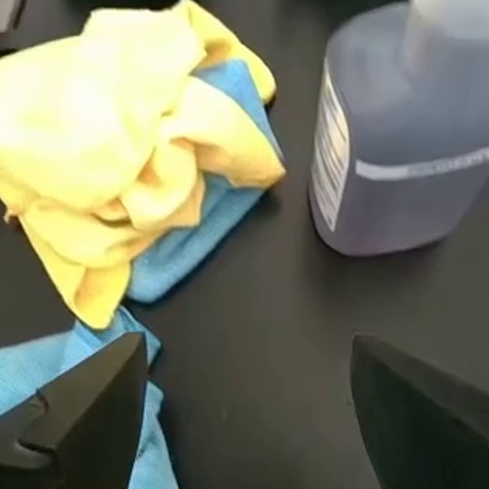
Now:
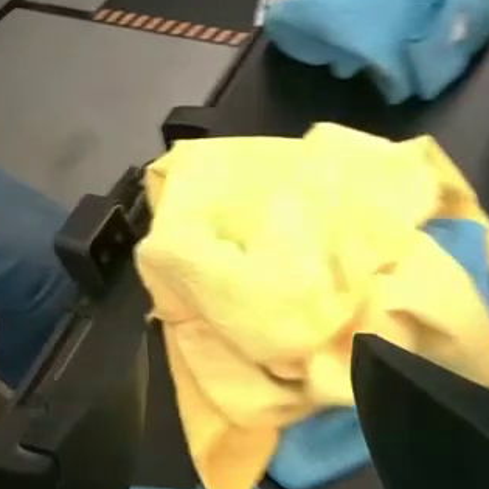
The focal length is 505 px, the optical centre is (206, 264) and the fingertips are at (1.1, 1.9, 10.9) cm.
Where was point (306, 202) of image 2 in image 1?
[96, 81]
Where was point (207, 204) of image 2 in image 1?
[20, 108]
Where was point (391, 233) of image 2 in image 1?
[165, 82]
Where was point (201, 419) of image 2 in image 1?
[65, 275]
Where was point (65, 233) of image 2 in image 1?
out of view
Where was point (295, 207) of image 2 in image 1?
[88, 87]
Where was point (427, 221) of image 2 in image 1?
[199, 69]
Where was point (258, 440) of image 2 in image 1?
[114, 274]
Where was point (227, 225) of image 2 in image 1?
[39, 119]
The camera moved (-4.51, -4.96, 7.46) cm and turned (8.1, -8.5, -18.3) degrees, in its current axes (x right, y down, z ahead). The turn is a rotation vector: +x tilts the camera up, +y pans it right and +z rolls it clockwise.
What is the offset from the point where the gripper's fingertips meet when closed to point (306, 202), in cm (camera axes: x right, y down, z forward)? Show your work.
Same point in image 1: (96, 81)
Lens distortion: small
Without the rotation = (96, 81) rotated by (-8.1, 8.5, 18.3) degrees = (223, 147)
Disparity in x = 223 - 306 = -83 px
Pixels from centre = 223 - 206 = 17 px
Depth = (focal length * move right - pixels from centre * move ahead) / disparity = (505 * (-4.51) - 17 * 7.46) / (-83) = (-2277.55 - 126.82) / (-83) = -2404.37 / (-83) = 29.0 cm
Right of the camera = (x - centre x) * depth / focal length = (306 - 206) * 29.0 / 505 = 5.7 cm
Down from the camera = (y - centre y) * depth / focal length = (202 - 264) * 29.0 / 505 = -3.6 cm
From the fingertips = (right, down, depth) - fingertips = (5.7, -3.6, 29.0) - (1.1, 1.9, 10.9) = (4.6, -5.5, 18.1) cm
Between the fingers? no
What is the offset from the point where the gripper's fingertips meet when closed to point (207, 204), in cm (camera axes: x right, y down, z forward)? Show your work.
Same point in image 1: (20, 108)
Lens distortion: small
Without the rotation = (20, 108) rotated by (-8.1, 8.5, 18.3) degrees = (148, 151)
Disparity in x = 148 - 207 = -59 px
Pixels from centre = 148 - 206 = -58 px
Depth = (focal length * move right - pixels from centre * move ahead) / disparity = (505 * (-4.51) - (-58) * 7.46) / (-59) = (-2277.55 - (-432.68)) / (-59) = -1844.87 / (-59) = 31.3 cm
Right of the camera = (x - centre x) * depth / focal length = (207 - 206) * 31.3 / 505 = 0.1 cm
Down from the camera = (y - centre y) * depth / focal length = (204 - 264) * 31.3 / 505 = -3.7 cm
From the fingertips = (right, down, depth) - fingertips = (0.1, -3.7, 31.3) - (1.1, 1.9, 10.9) = (-1.0, -5.6, 20.4) cm
Between the fingers? no
